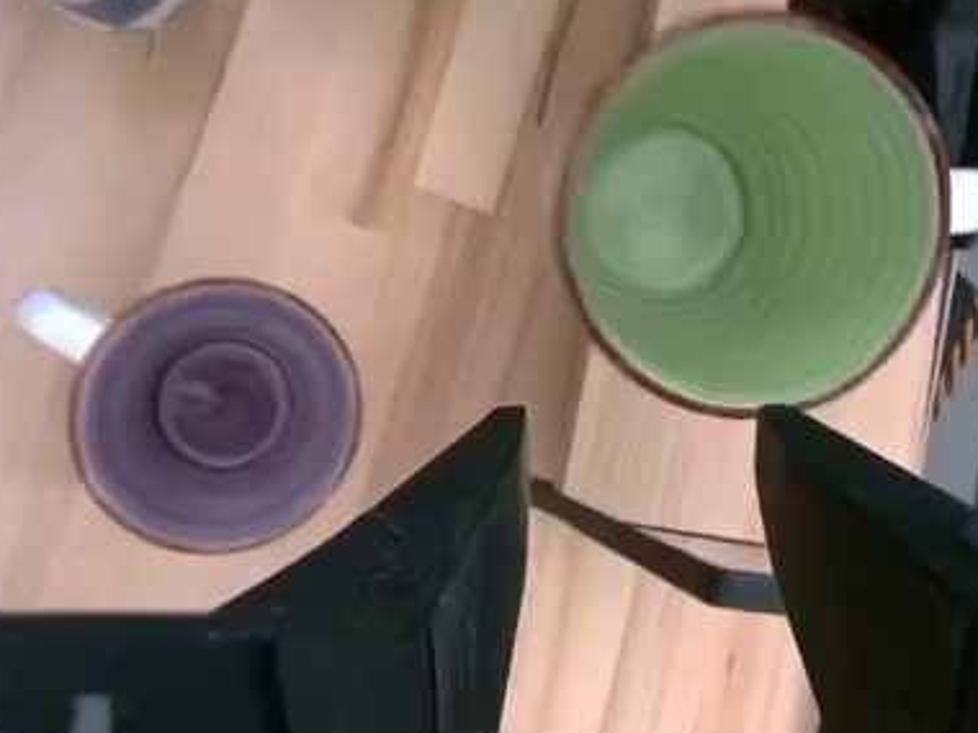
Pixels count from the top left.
Prompt: Along the gripper's pointing direction, how far is the fingertip plane from the mug at x=214, y=402?
1. 44.1 centimetres 2. 21.4 centimetres
Response: 2.

Prompt: how far is the white handle at x=68, y=325 in front of gripper along the direction its pointing
1. 14.5 centimetres 2. 8.9 centimetres
Response: 1.

Prompt: I need to center on the mug at x=214, y=402. Shift left or right?
1. left 2. right
Response: 1.

Prompt: Does reaching the white handle at x=68, y=325 mean moving the hand left or right?
1. left 2. right
Response: 1.

